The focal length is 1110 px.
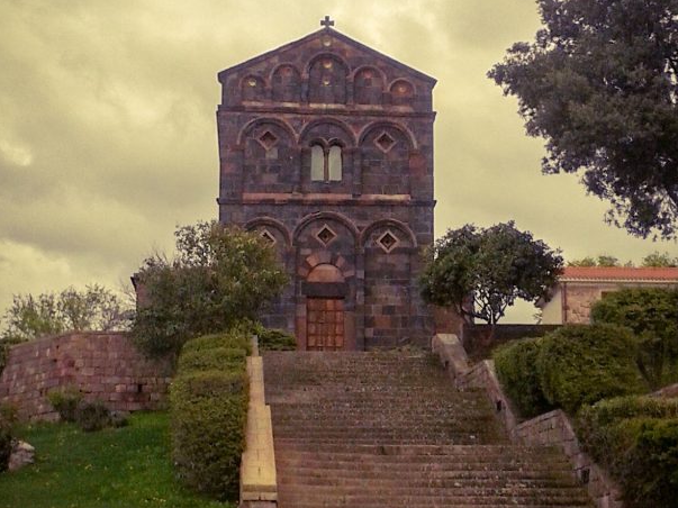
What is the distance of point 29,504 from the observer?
17123 millimetres

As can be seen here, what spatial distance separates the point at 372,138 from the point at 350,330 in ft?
22.5

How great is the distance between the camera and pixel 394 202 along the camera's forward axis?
37396 mm

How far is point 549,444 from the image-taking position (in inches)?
731

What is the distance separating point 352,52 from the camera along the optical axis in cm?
3905

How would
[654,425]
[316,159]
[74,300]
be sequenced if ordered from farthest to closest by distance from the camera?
[74,300]
[316,159]
[654,425]

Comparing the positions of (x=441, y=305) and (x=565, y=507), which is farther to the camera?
(x=441, y=305)

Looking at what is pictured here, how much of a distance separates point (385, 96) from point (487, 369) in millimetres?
17569

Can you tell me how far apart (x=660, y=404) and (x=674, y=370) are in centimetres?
939

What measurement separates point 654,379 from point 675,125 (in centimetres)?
613

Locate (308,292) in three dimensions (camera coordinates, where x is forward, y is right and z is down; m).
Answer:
(36.57, -1.00, 1.28)

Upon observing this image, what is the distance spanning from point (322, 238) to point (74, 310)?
2385 cm

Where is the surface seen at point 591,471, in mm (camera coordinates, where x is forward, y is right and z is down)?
(16455, 3776, 3247)

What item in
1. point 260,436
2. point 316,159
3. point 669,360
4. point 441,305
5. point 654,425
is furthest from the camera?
point 316,159

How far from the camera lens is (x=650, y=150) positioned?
26598 millimetres

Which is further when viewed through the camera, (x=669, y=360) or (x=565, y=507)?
(x=669, y=360)

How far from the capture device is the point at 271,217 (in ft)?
121

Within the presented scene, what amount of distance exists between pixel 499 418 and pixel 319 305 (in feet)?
52.3

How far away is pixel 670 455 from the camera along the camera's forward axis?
46.5 ft

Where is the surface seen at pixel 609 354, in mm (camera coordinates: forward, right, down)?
(18097, 4446, 1651)

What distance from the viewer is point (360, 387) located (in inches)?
952

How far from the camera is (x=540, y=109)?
29.2 metres
